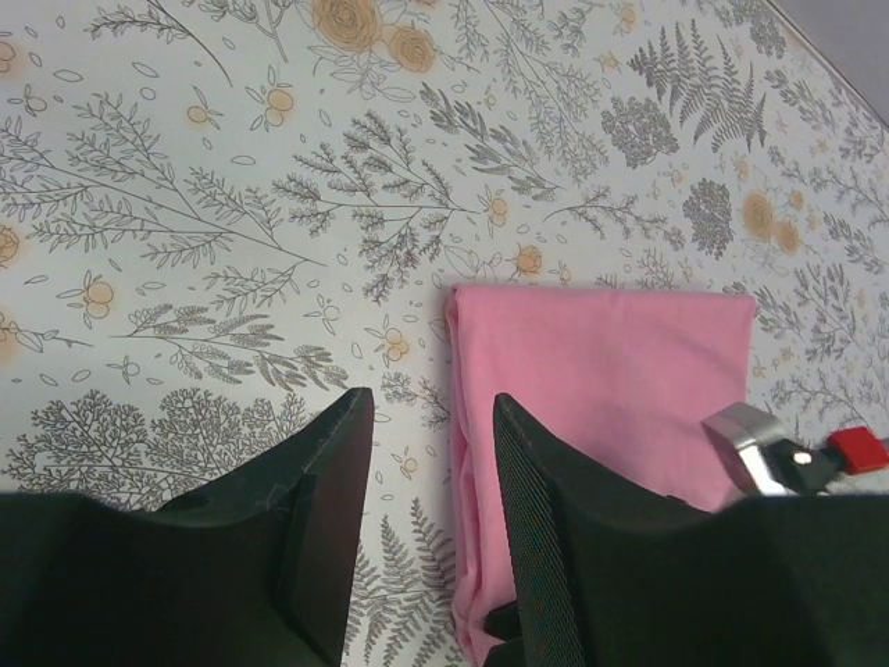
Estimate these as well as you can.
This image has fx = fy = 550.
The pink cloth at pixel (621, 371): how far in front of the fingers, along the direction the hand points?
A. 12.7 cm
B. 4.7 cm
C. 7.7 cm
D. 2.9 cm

A. 12.7 cm

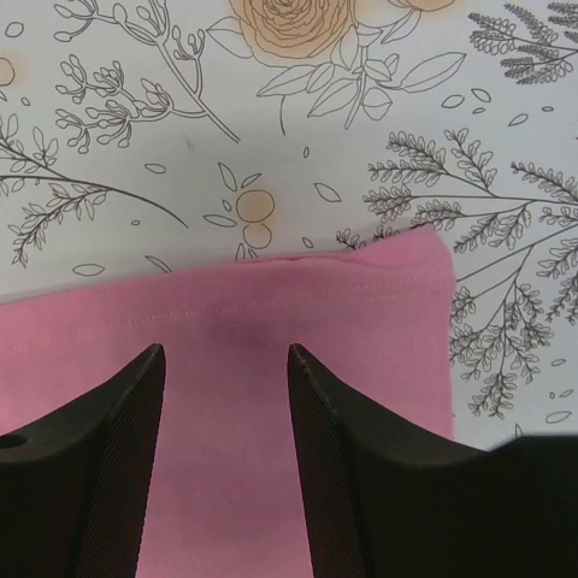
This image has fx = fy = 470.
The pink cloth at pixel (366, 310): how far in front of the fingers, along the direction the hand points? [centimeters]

2.0 cm

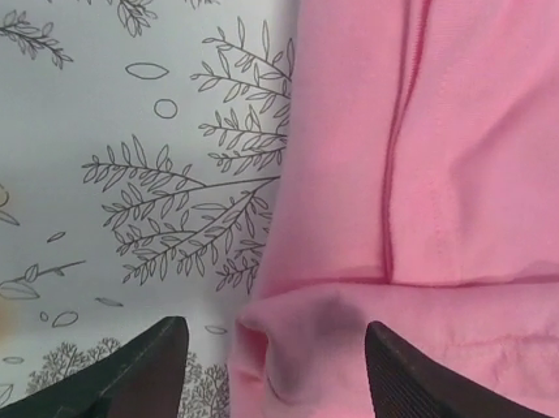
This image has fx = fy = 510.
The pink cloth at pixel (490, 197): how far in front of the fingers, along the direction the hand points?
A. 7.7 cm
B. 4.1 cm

B. 4.1 cm

